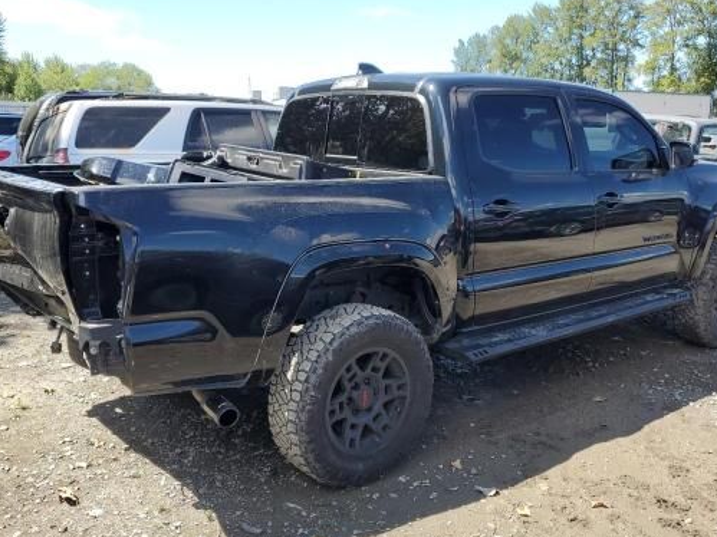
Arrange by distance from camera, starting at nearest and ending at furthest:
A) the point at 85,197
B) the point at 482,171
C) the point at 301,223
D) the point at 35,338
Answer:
the point at 85,197, the point at 301,223, the point at 482,171, the point at 35,338

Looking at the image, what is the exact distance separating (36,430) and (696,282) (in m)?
4.68

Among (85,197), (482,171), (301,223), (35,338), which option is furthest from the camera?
(35,338)

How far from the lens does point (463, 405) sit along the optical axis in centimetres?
446

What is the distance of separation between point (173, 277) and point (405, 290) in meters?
1.48

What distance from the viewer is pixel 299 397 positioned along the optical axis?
3.16 m

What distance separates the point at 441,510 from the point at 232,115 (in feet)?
22.5

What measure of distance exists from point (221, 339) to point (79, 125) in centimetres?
616

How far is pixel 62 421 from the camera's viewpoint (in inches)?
160

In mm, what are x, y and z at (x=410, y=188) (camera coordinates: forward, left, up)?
(3568, -261, 402)

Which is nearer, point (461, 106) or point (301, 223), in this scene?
point (301, 223)

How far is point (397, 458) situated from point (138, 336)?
1.49 m

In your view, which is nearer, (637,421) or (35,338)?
(637,421)

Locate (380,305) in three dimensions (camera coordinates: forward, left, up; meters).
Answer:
(3.92, -0.12, -0.20)

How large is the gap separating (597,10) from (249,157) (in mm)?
70312

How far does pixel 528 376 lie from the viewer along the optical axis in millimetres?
4946

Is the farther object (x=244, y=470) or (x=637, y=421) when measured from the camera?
(x=637, y=421)

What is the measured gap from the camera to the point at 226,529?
3.11 m

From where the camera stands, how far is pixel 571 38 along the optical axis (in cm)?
7000

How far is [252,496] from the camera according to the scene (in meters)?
3.35

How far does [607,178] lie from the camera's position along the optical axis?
4575 mm

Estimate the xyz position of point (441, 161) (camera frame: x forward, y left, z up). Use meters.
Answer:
(3.79, -0.45, 0.57)

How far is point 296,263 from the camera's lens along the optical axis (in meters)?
3.12
